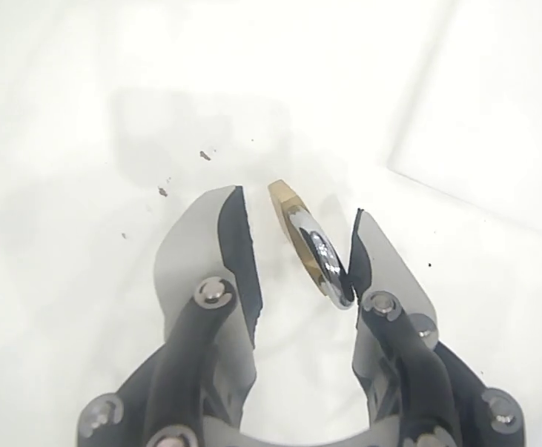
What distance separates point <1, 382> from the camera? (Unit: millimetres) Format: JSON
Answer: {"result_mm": 163}
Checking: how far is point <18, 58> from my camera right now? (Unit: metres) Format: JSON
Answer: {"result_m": 0.132}
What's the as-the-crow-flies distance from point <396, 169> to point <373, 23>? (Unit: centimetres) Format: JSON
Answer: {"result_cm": 6.4}
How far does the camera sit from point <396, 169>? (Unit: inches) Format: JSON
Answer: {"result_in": 6.5}
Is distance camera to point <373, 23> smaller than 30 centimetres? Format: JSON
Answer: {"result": true}
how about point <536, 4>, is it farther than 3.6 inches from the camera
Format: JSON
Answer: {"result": true}
